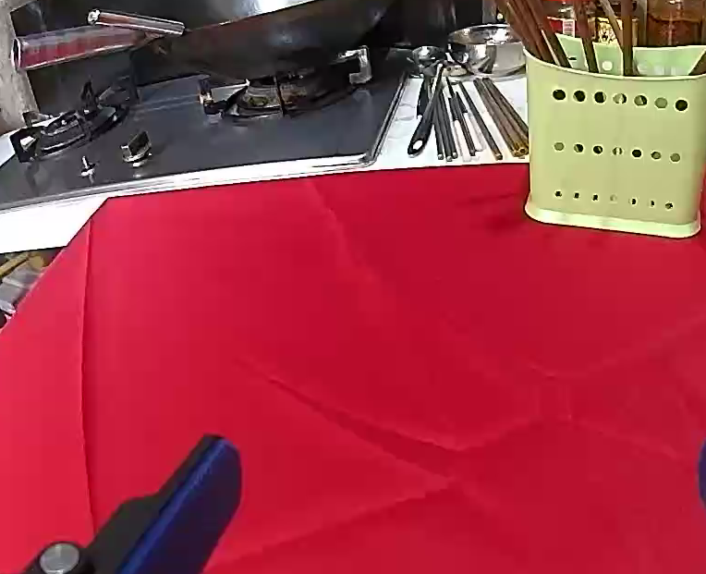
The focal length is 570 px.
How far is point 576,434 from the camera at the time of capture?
0.894ft

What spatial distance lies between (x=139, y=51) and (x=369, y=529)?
99.4cm

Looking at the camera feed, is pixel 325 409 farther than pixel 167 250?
No

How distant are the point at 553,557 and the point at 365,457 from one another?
111 millimetres

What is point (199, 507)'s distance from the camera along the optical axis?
98mm

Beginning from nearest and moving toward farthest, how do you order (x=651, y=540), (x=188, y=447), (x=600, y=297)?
1. (x=651, y=540)
2. (x=188, y=447)
3. (x=600, y=297)

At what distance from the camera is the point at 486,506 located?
253 mm

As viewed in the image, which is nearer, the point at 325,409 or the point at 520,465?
the point at 520,465

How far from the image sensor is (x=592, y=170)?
0.385 metres

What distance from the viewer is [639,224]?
1.285 ft

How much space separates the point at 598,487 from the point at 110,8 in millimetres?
1087

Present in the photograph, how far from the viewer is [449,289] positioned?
1.263 ft

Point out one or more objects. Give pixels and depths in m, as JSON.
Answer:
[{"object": "red tablecloth", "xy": [469, 362], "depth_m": 0.329}, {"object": "stove", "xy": [191, 132], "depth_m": 0.720}, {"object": "green holder", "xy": [619, 140], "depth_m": 0.360}]

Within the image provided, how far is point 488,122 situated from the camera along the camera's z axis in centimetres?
61.2

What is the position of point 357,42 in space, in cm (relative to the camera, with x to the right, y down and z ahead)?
(-0.4, -30.9, 67.8)

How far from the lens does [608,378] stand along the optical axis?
11.63 inches

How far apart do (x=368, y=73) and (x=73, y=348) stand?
51.2 cm

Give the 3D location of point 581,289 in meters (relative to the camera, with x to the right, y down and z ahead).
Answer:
(0.152, 0.002, 0.359)
